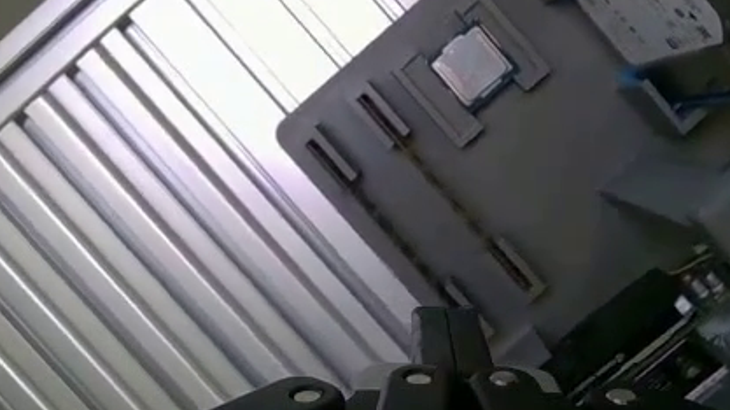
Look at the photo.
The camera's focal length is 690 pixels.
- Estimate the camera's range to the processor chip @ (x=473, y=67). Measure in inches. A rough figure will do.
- around 14 inches
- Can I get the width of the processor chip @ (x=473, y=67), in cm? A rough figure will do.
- around 3 centimeters
